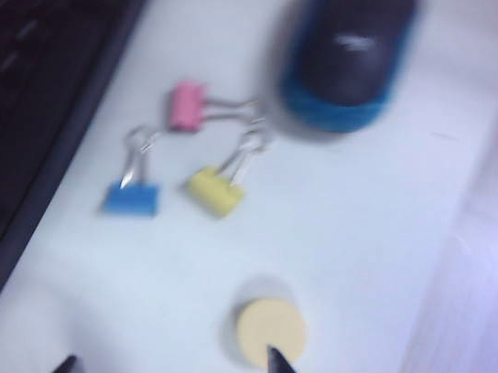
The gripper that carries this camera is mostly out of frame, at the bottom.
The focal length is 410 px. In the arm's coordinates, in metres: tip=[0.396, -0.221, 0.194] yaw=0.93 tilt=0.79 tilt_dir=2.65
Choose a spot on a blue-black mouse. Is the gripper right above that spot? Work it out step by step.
Blue-black mouse: pixel (350, 45)
Where the gripper would land: (227, 337)
Offset right in the image ≈ 0.059 m
Offset up in the image ≈ 0.132 m
Image right, in the arm's axes = (cos(yaw), sin(yaw)) = (cos(0.93), sin(0.93)) = (0.598, 0.802)
Image up, in the arm's axes = (-sin(yaw), cos(yaw)) = (-0.802, 0.598)
Move = offset right × image right + offset up × image up = 0.059 × (0.598, 0.802) + 0.132 × (-0.802, 0.598) = (-0.071, 0.126) m
New position = tip + move = (0.396, -0.221) + (-0.071, 0.126) = (0.325, -0.095) m
Length of the move = √((-0.071)² + 0.126²) = 0.145 m
Lined up (within 0.02 m)? 0.145 ≥ 0.02, so no
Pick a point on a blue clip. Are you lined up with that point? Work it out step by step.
Blue clip: pixel (130, 197)
Where the gripper would land: (227, 337)
Offset right in the image ≈ -0.051 m
Offset up in the image ≈ 0.068 m
Image right, in the arm's axes = (cos(yaw), sin(yaw)) = (cos(0.93), sin(0.93)) = (0.598, 0.802)
Image up, in the arm's axes = (-sin(yaw), cos(yaw)) = (-0.802, 0.598)
Move = offset right × image right + offset up × image up = -0.051 × (0.598, 0.802) + 0.068 × (-0.802, 0.598) = (-0.085, 0.000) m
New position = tip + move = (0.396, -0.221) + (-0.085, 0.000) = (0.311, -0.221) m
Length of the move = √((-0.085)² + 0.000²) = 0.085 m
Lined up (within 0.02 m)? 0.085 ≥ 0.02, so no
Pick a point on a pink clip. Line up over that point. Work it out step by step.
Pink clip: pixel (185, 116)
Where the gripper would land: (227, 337)
Offset right in the image ≈ -0.023 m
Offset up in the image ≈ 0.113 m
Image right, in the arm's axes = (cos(yaw), sin(yaw)) = (cos(0.93), sin(0.93)) = (0.598, 0.802)
Image up, in the arm's axes = (-sin(yaw), cos(yaw)) = (-0.802, 0.598)
Move = offset right × image right + offset up × image up = -0.023 × (0.598, 0.802) + 0.113 × (-0.802, 0.598) = (-0.104, 0.049) m
New position = tip + move = (0.396, -0.221) + (-0.104, 0.049) = (0.292, -0.172) m
Length of the move = √((-0.104)² + 0.049²) = 0.115 m
Lined up before moving (within 0.02 m)? 0.115 ≥ 0.02, so no
